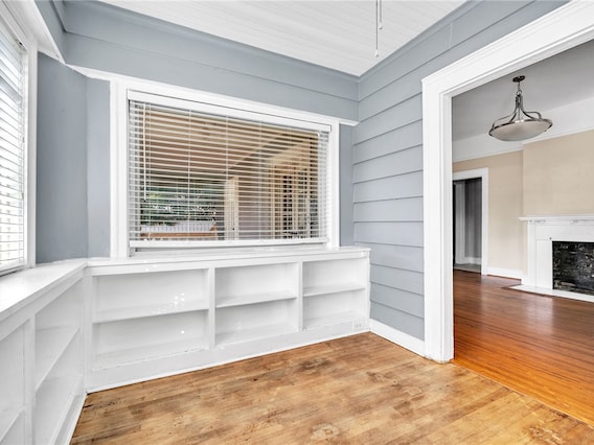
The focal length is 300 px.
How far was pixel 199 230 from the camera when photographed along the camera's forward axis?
2634 mm

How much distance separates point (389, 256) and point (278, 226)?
1114 millimetres

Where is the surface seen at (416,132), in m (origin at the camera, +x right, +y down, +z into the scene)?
(1.04, -0.78, 2.58)

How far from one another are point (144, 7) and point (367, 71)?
6.70 ft

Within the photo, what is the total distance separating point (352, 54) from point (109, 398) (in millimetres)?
3327

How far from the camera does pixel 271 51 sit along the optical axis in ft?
9.26

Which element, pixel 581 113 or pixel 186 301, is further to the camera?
pixel 581 113

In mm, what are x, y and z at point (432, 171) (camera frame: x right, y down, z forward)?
(1095, -409, 2406)

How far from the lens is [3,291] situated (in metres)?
1.19

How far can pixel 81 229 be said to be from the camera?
2242 mm

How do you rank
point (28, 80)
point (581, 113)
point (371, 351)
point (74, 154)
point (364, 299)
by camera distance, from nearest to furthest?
point (28, 80) → point (74, 154) → point (371, 351) → point (364, 299) → point (581, 113)

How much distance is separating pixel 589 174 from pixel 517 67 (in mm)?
3700

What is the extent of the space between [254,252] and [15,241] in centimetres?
153

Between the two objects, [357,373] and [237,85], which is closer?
[357,373]

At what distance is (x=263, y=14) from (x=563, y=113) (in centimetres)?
492

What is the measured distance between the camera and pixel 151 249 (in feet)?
8.22

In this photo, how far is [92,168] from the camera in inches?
90.4

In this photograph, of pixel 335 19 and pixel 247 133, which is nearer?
pixel 335 19

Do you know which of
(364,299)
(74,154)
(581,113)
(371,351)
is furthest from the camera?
(581,113)

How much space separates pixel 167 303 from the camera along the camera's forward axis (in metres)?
2.49

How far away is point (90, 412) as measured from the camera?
1871 millimetres

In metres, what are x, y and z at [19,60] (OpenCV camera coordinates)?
(-1.56, -0.92, 1.79)

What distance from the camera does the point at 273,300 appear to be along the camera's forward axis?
2675 millimetres
